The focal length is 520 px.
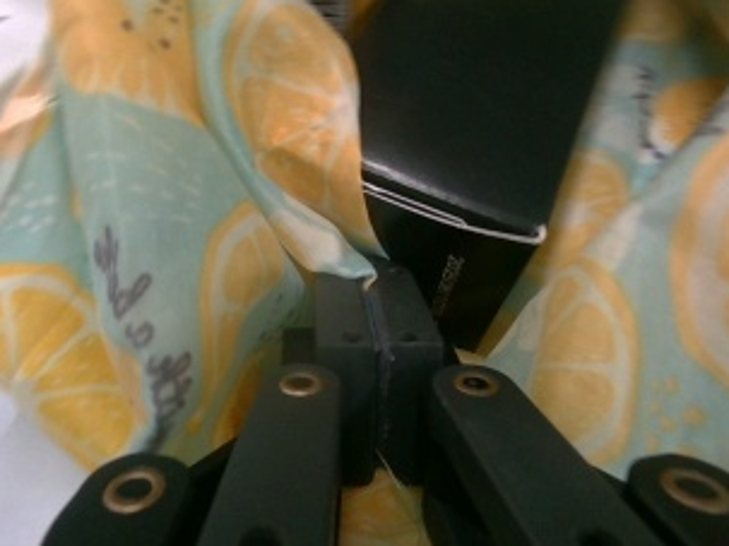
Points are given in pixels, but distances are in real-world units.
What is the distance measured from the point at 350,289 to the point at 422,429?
0.084 ft

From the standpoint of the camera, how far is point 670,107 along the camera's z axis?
18.6 centimetres

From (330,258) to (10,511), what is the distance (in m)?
0.09

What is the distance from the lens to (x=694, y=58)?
195 mm

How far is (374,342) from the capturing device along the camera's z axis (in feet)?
0.26

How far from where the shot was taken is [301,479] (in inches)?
2.13

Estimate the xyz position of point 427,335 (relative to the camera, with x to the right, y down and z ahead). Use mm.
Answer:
(9, 9, 79)

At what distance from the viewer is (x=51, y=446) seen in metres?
0.11

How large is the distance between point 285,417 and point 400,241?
0.05m

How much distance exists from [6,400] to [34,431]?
0.036 ft

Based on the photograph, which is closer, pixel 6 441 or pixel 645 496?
pixel 645 496

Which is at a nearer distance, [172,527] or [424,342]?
[172,527]

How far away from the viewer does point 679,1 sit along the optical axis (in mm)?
198

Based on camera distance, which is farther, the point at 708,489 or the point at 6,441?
the point at 6,441

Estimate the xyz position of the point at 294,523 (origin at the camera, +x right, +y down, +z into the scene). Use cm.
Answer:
(-0.7, 2.4, 4.9)

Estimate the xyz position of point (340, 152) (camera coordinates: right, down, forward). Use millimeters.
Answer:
(-5, -24, 104)

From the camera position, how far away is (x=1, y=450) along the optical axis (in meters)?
0.11

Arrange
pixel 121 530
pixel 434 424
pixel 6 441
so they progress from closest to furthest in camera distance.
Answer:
pixel 121 530 → pixel 434 424 → pixel 6 441

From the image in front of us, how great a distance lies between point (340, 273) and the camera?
0.09 metres

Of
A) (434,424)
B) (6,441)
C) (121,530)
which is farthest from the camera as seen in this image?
(6,441)

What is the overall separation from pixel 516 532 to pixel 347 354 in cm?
3.3

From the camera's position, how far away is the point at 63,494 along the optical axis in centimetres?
10.7

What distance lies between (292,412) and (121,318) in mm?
29
